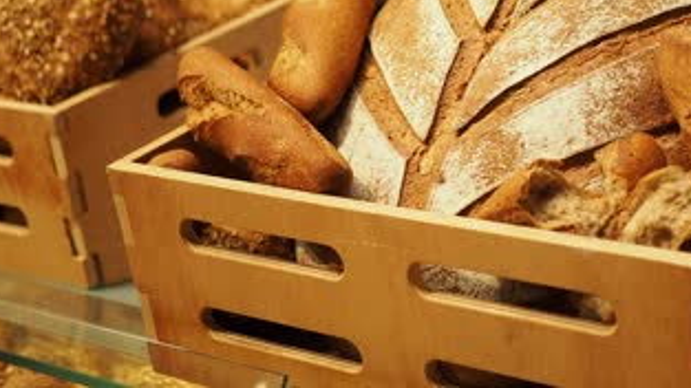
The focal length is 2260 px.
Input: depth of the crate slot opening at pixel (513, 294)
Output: Looking through the camera, the crate slot opening at pixel (513, 294) is about 1.40m away.
